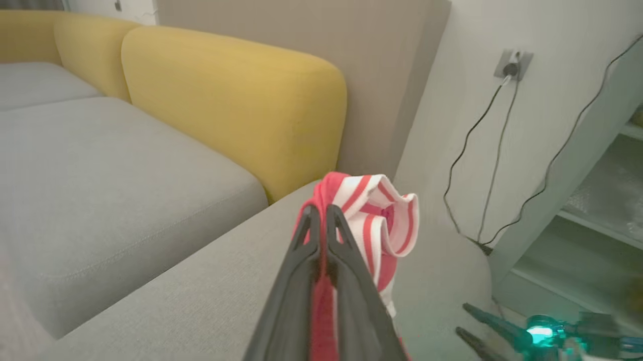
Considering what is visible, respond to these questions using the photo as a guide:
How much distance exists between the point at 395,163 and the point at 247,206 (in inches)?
24.14

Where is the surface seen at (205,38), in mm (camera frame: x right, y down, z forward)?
(-433, -575, 901)

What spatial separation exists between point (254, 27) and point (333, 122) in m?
0.62

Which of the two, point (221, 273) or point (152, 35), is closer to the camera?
point (221, 273)

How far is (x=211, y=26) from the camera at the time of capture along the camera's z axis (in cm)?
118.5

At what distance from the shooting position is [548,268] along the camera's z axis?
811 millimetres

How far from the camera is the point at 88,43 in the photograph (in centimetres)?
138.0

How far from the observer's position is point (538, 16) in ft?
2.00

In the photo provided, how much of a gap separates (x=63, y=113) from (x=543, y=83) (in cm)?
164.8

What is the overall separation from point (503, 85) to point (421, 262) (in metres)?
0.61

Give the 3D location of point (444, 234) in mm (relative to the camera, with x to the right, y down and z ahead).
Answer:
(308, 108, 611)

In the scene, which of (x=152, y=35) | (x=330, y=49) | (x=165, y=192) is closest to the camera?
(x=165, y=192)

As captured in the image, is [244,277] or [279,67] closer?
[244,277]

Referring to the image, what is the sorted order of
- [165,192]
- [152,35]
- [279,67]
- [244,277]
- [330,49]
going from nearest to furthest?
[244,277]
[165,192]
[279,67]
[330,49]
[152,35]

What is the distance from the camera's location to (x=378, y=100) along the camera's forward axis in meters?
0.84

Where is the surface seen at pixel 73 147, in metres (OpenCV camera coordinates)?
(-0.758, -0.135, 0.717)

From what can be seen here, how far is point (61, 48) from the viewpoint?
5.859ft

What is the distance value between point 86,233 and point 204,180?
0.28 metres

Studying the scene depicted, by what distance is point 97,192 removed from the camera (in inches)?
22.42

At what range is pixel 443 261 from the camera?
53.0cm

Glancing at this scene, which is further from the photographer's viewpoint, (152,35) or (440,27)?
(152,35)

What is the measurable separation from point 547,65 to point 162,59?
133.5 centimetres

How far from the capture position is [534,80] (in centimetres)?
67.0
